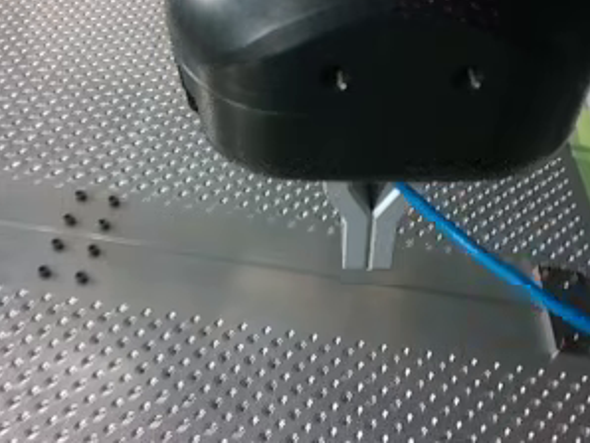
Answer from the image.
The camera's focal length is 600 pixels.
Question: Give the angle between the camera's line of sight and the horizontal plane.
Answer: 47°.

